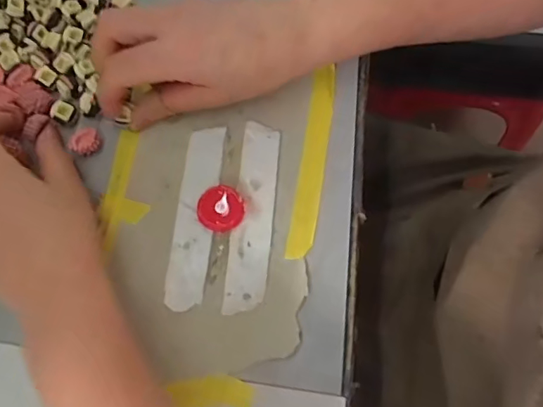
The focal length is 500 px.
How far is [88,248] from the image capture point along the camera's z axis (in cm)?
26.6

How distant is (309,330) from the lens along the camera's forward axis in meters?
0.284

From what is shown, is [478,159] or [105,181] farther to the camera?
[478,159]

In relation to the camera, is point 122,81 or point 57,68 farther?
point 57,68

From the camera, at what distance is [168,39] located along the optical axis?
0.271 meters

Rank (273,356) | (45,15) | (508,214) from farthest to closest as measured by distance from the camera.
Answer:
(45,15) → (508,214) → (273,356)

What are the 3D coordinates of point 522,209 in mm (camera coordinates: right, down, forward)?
(144, 3, 303)

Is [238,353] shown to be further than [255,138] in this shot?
No

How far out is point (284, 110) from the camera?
32.3cm

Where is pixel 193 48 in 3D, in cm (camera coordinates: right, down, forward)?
(-4.4, -8.7, 26.8)

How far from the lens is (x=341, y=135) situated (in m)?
0.318

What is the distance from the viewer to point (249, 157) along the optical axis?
316mm

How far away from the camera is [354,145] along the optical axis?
31.9cm

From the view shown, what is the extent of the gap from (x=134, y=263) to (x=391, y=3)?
0.215m

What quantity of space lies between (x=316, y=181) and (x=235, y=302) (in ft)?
0.289

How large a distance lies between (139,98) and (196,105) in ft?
0.122

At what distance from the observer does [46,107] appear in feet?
1.066

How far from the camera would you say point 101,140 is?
324 millimetres

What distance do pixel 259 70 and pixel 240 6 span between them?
0.039m

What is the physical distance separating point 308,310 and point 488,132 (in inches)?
26.20

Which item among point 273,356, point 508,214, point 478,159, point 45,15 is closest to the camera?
point 273,356

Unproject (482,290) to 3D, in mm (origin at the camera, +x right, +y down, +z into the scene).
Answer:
(126, 51, 318)

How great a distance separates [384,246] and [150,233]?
0.771 ft
